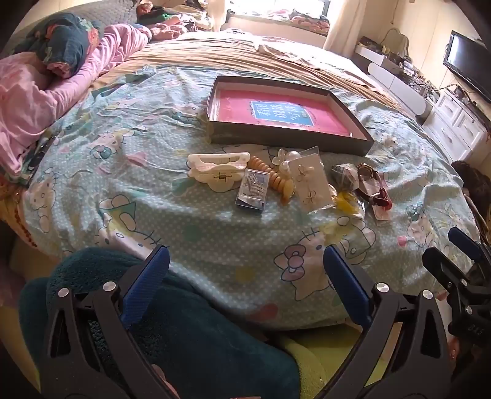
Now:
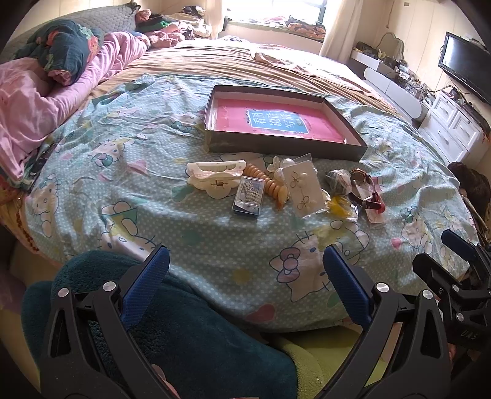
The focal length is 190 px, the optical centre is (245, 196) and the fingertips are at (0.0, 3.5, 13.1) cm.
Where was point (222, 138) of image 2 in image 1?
[225, 129]
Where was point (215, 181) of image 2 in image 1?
[218, 173]
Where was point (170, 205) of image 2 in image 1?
[170, 199]
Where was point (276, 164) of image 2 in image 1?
[281, 157]
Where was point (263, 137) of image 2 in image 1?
[268, 128]
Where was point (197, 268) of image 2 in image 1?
[197, 265]
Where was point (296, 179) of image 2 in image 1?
[303, 173]
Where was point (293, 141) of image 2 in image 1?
[298, 133]
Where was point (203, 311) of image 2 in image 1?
[204, 311]
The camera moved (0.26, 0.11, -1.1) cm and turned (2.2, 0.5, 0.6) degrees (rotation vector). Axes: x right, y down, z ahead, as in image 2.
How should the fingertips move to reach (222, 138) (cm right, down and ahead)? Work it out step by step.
In image 1: (225, 129)
Lens distortion: small
With the camera's turn undone = (225, 129) rotated by (-2.2, -0.5, -0.6) degrees = (223, 137)
Disparity in x = 223 − 222 = 1 px, too small to triangulate
Estimated depth ≈ 27.4 cm
Right of the camera ≈ -3.4 cm
Down from the camera ≈ -8.6 cm
Offset = (right, down, depth) − fingertips = (-3.4, -8.6, 27.4) − (0.0, 3.5, 13.1) = (-3.4, -12.1, 14.3) cm
If I closed now, would that point be between the fingertips? no
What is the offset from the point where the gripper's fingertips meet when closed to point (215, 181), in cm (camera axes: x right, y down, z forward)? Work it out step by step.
In image 1: (218, 173)
Lens distortion: small
With the camera's turn undone = (218, 173) rotated by (-2.2, -0.5, -0.6) degrees = (216, 181)
Disparity in x = 216 − 215 = 1 px, too small to triangulate
Estimated depth ≈ 22.4 cm
Right of the camera = (x − centre x) × depth / focal length = (215 − 245) × 22.4 / 190 = -3.5 cm
Down from the camera = (y − centre y) × depth / focal length = (181 − 196) × 22.4 / 190 = -1.8 cm
Offset = (right, down, depth) − fingertips = (-3.5, -1.8, 22.4) − (0.0, 3.5, 13.1) = (-3.5, -5.3, 9.3) cm
If I closed now, would that point be between the fingertips? no
